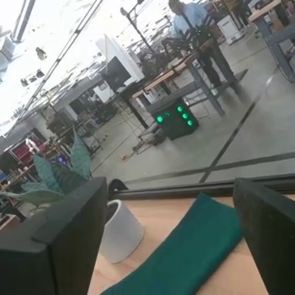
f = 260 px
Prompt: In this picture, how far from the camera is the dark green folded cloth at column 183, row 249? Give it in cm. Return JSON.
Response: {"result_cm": 37.4}

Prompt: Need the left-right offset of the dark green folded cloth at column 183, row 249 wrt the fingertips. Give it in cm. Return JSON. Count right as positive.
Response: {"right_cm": 3.8}

